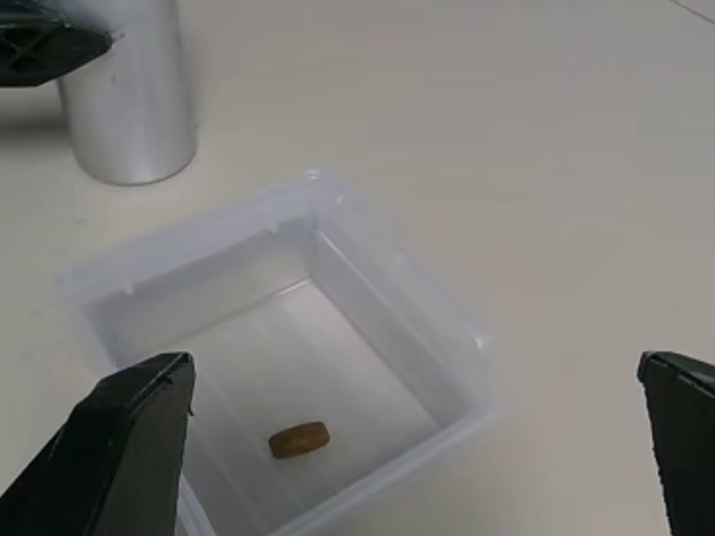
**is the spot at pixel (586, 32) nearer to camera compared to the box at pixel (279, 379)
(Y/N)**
N

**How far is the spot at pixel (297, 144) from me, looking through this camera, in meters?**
Estimated at 0.355 m.

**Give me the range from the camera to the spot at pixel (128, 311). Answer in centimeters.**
Roughly 25.8 cm from the viewpoint.

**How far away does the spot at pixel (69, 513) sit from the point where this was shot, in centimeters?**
It's about 8.2 cm away.

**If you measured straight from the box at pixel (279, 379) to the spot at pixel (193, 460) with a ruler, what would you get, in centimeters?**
That's roughly 4.1 cm.

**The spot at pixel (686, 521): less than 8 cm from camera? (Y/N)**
N

